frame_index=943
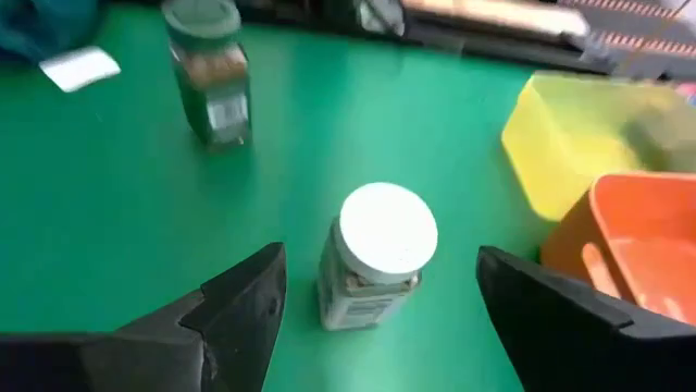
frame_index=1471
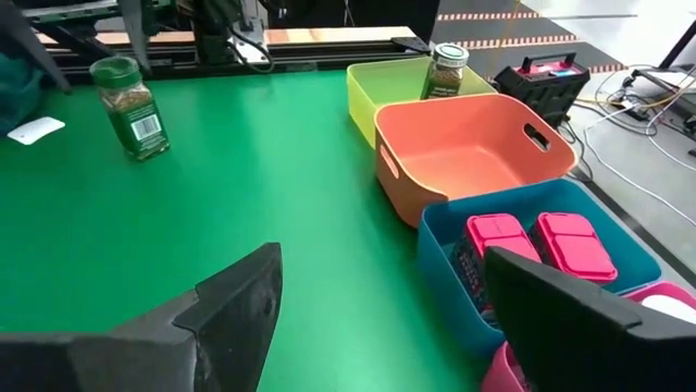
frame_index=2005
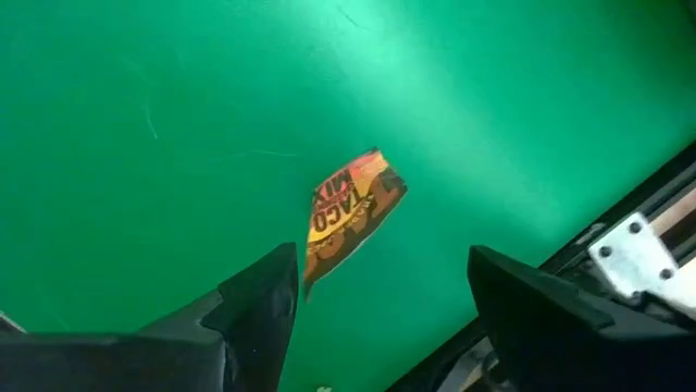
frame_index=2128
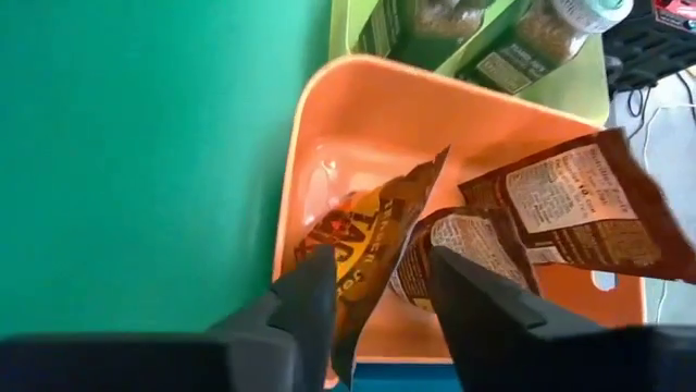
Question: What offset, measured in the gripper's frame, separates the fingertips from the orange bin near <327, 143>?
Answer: left: 2.7 centimetres, up: 0.8 centimetres and forward: 13.4 centimetres

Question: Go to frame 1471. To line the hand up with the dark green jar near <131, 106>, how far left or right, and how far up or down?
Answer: left: 25.2 centimetres and up: 1.4 centimetres

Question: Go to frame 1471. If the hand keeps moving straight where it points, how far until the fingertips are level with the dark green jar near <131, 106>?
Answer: 29.2 centimetres

